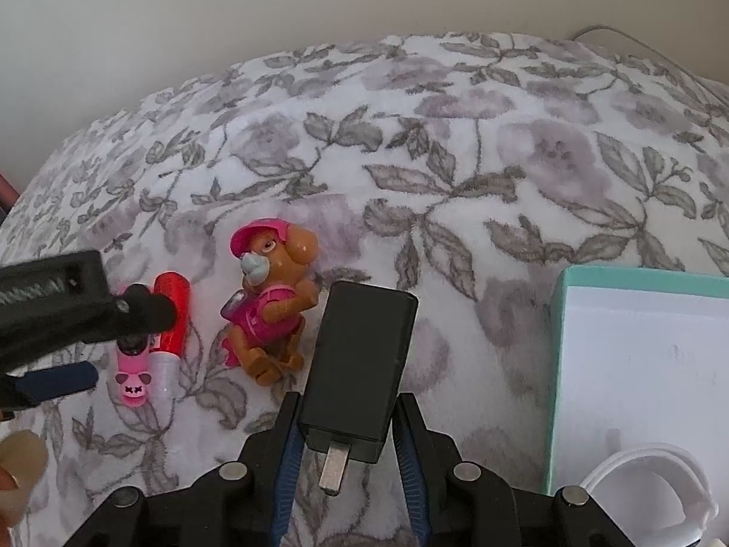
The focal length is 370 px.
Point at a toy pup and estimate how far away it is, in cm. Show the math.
Position in the image: (273, 250)
Edges: (258, 382), (281, 219)
Span in the image = √((281 - 258)² + (382 - 219)²) = 165 px
True span ≈ 7.7 cm
Distance = focal length · true span / span in the image = 370 · 7.7 / 165 = 17.3 cm
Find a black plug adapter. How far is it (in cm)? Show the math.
Position in the image: (363, 342)
Edges: (326, 492), (376, 286)
Span in the image = √((376 - 326)² + (492 - 286)²) = 212 px
True span ≈ 6.4 cm
Distance = focal length · true span / span in the image = 370 · 6.4 / 212 = 11.2 cm
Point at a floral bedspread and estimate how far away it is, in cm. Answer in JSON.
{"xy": [455, 167], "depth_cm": 19.6}
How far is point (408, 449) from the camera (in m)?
0.089
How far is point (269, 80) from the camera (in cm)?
32.5
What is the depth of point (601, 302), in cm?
12.9
